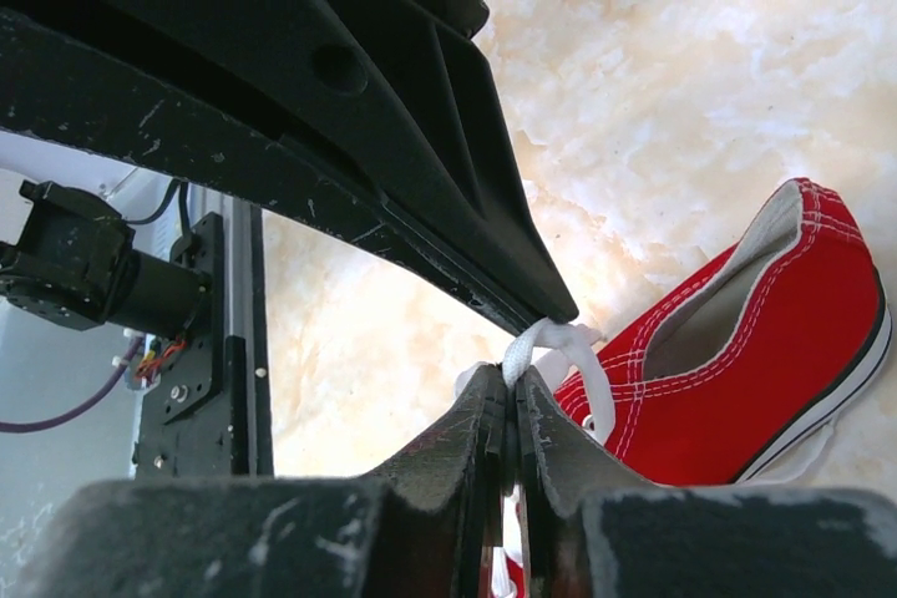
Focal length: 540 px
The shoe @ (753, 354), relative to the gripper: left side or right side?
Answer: right
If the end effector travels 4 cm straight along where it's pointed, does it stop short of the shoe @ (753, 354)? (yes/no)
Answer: no
